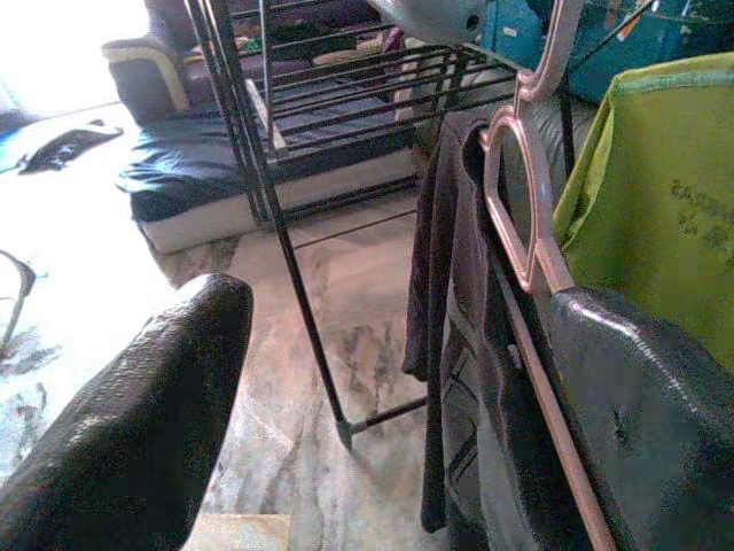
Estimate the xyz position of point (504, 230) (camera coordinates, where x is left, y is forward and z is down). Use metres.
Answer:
(-0.061, 0.220, -0.021)

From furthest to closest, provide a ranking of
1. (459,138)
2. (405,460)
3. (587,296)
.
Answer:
(405,460)
(459,138)
(587,296)

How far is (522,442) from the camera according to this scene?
189 mm

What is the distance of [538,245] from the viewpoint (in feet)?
0.588

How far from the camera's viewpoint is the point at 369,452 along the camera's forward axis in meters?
0.876

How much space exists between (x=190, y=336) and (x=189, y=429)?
0.014 m

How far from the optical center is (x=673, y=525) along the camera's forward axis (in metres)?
0.065

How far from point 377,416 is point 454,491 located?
15.72 inches

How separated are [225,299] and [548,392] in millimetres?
139

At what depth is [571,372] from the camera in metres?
0.091

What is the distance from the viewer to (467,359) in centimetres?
36.6

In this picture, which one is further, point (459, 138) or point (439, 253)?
point (439, 253)

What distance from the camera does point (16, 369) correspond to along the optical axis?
1098mm

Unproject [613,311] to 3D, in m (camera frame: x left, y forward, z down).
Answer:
(-0.041, 0.081, 0.006)

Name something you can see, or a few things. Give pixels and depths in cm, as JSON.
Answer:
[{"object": "dark garment", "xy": [454, 346], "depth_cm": 37.7}]

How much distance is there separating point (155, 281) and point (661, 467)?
4.532 feet

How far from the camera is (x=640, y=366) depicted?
0.069 metres

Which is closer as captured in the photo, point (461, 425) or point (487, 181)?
point (487, 181)
